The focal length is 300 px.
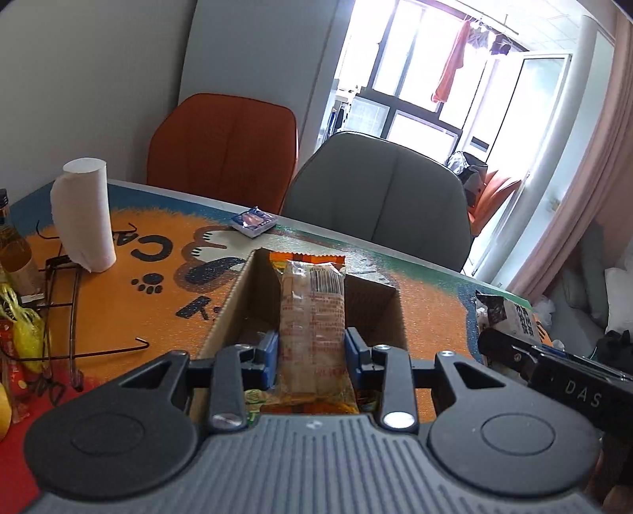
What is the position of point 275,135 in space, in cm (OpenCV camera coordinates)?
(-10.5, -36.7, 77.2)

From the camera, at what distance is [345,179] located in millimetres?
677

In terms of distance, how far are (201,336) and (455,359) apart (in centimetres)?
27.6

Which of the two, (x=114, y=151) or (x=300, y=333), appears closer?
(x=300, y=333)

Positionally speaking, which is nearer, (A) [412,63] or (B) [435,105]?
(A) [412,63]

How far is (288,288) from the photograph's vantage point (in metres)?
0.158

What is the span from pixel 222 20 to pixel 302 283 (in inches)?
38.22

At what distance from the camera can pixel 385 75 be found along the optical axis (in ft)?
8.207

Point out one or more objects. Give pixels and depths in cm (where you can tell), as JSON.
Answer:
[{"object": "long orange-and-clear biscuit packet", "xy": [313, 312]}, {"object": "small blue packet", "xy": [253, 222], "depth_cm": 48.2}, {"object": "paper towel roll", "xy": [83, 214], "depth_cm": 26.0}, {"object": "sesame cake packet", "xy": [510, 316], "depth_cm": 15.9}, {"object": "wire rack", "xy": [63, 312]}, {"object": "bottle", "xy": [12, 245]}]

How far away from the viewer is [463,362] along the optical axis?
8.6cm

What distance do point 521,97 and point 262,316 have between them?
255.3cm

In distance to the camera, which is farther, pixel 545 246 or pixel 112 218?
pixel 545 246

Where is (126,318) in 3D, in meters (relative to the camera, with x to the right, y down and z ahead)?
(-0.212, 0.060, 0.284)

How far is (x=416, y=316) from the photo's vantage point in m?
0.421

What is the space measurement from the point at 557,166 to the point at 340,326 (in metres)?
2.004

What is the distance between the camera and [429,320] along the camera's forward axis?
42.3cm

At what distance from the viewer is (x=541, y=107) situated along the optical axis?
1351 mm

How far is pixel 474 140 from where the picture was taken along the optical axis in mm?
2593
